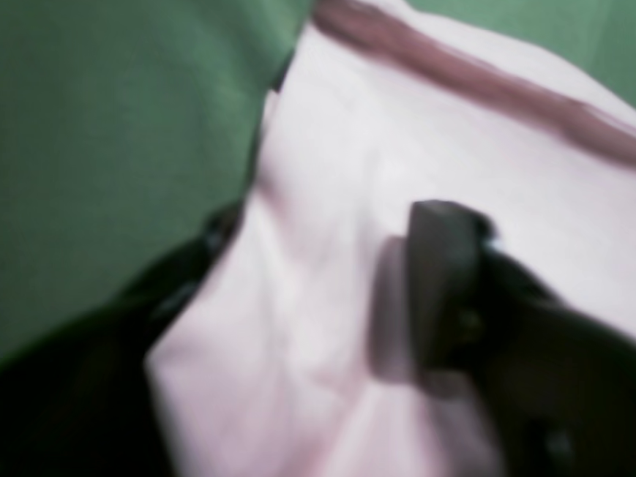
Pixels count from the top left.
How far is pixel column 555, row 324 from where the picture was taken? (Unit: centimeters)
6.5cm.

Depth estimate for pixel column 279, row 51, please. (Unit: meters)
0.139m.

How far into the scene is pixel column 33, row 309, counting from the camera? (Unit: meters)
0.102m.

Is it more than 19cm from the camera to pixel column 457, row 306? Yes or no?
No.

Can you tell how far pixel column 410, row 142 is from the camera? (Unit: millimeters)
131mm.

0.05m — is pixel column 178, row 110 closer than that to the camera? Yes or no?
No.

